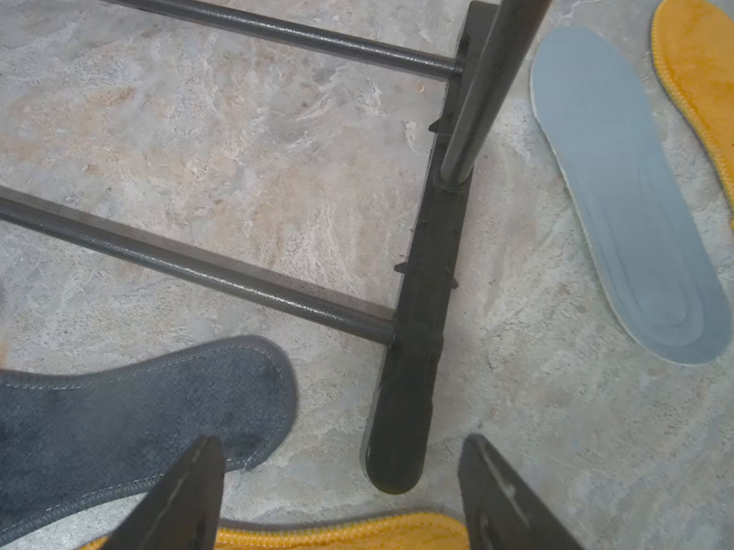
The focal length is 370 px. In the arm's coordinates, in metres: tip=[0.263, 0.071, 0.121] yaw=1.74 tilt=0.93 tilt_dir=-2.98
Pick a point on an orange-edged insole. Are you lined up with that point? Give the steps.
Orange-edged insole: at (714, 74)
Spot straight below the gripper: (336, 444)
Error right in the image ≈ 0.288 m
Error up in the image ≈ 0.239 m
Image right, in the arm's axes = (cos(yaw), sin(yaw)) = (cos(1.74), sin(1.74)) = (-0.168, 0.986)
Image up, in the arm's axes = (-sin(yaw), cos(yaw)) = (-0.986, -0.168)
Move = error right × image right + error up × image up = 0.288 × (-0.168, 0.986) + 0.239 × (-0.986, -0.168) = (-0.284, 0.244) m
New position = tip + move = (0.263, 0.071) + (-0.284, 0.244) = (-0.021, 0.315) m
Distance to move = √((-0.284)² + 0.244²) = 0.374 m
Lined up (within 0.02 m)? 0.374 ≥ 0.02, so no
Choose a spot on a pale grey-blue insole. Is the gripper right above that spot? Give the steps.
Pale grey-blue insole: at (588, 95)
Spot straight below the gripper: (336, 444)
Error right in the image ≈ 0.193 m
Error up in the image ≈ 0.225 m
Image right, in the arm's axes = (cos(yaw), sin(yaw)) = (cos(1.74), sin(1.74)) = (-0.168, 0.986)
Image up, in the arm's axes = (-sin(yaw), cos(yaw)) = (-0.986, -0.168)
Move = error right × image right + error up × image up = 0.193 × (-0.168, 0.986) + 0.225 × (-0.986, -0.168) = (-0.254, 0.152) m
New position = tip + move = (0.263, 0.071) + (-0.254, 0.152) = (0.009, 0.223) m
Distance to move = √((-0.254)² + 0.152²) = 0.296 m
Lined up (within 0.02 m)? 0.296 ≥ 0.02, so no
